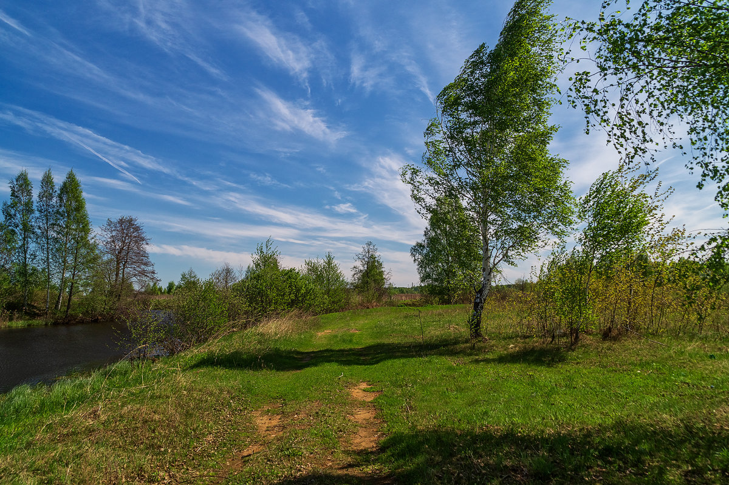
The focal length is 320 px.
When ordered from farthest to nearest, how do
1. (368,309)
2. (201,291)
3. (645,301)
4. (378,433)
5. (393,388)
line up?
(368,309), (201,291), (645,301), (393,388), (378,433)

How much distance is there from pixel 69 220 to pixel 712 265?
51.2m

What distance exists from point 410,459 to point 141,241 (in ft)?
152

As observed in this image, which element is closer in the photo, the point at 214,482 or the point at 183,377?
the point at 214,482

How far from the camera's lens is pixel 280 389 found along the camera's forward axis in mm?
11461

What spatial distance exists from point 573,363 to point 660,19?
10258mm

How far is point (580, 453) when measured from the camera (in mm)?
4934

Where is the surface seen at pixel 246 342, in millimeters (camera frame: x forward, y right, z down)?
(17703, -6543, 5517)

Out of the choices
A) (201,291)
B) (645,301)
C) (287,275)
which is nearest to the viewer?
(645,301)

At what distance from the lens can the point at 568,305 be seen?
1341 cm

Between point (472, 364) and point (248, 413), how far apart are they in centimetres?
820

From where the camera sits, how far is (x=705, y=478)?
12.9 ft

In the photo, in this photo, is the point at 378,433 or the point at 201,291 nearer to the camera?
the point at 378,433

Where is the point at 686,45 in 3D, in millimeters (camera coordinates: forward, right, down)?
(5902, 5950, -3634)

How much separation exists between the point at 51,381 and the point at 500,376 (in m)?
19.9

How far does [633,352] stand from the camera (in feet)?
37.7

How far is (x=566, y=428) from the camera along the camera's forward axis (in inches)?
231

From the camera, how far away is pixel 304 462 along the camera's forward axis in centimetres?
631

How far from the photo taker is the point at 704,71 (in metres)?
5.74

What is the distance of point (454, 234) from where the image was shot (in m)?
17.3

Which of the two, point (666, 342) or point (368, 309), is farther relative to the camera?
point (368, 309)

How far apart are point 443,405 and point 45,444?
8666 millimetres

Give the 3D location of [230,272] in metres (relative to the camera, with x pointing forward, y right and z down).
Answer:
(31.94, -13.38, 2.97)
